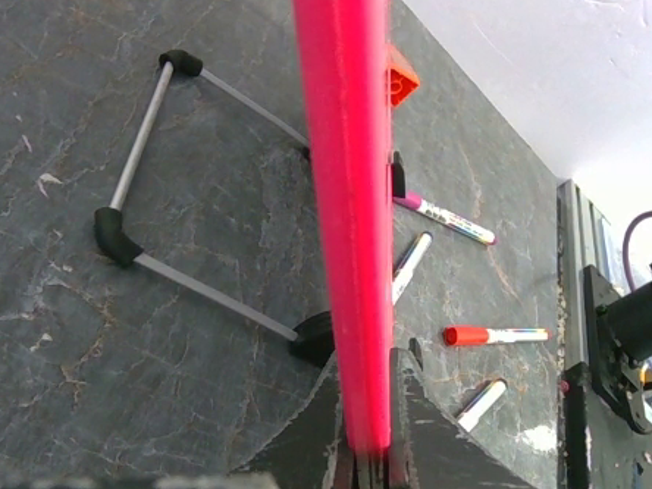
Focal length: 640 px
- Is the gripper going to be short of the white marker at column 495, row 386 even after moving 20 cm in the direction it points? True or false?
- false
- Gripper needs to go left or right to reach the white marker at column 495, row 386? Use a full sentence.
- With respect to the fingers, the white marker at column 495, row 386 is located on the right.
